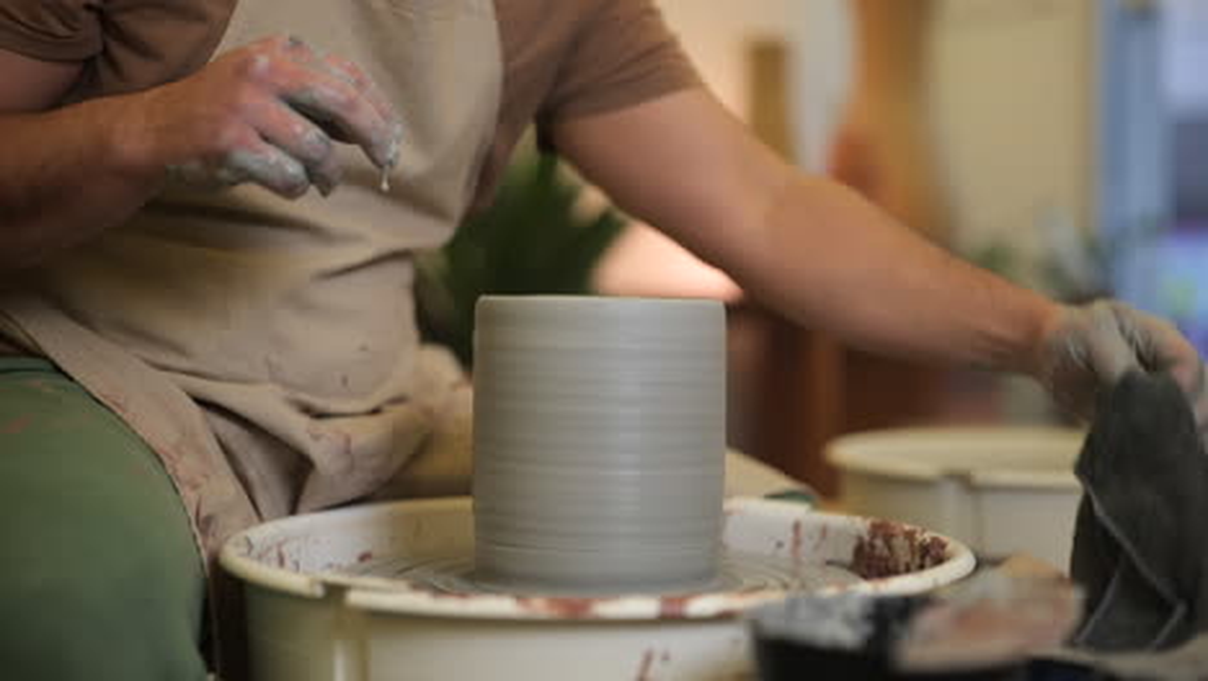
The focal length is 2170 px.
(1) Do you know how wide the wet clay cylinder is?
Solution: 0.6 ft.
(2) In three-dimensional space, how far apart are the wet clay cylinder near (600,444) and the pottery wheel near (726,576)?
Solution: 0.5 ft.
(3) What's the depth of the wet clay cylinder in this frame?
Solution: 4.2 ft.
